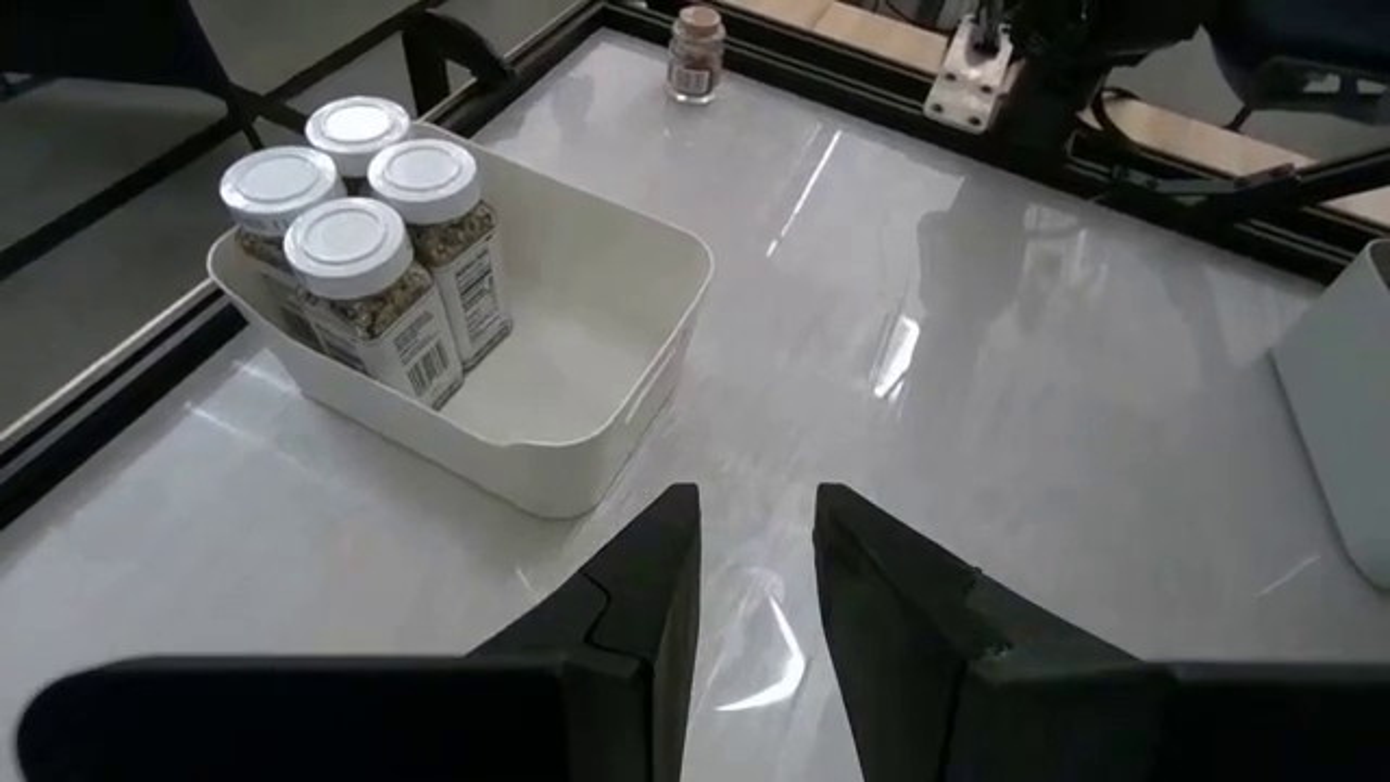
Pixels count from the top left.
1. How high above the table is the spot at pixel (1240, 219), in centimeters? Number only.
2.0
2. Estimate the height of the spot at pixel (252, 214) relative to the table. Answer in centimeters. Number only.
11.1
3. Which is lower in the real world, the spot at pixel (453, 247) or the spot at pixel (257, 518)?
spot at pixel (257, 518)
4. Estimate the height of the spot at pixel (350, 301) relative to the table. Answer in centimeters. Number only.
9.5
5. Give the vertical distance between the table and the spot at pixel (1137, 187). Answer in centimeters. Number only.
1.9
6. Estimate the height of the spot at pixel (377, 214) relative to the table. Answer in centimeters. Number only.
11.5
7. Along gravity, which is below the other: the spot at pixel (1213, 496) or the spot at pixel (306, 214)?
spot at pixel (1213, 496)
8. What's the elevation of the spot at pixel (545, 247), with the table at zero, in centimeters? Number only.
4.2
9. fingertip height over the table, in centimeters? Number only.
20.7
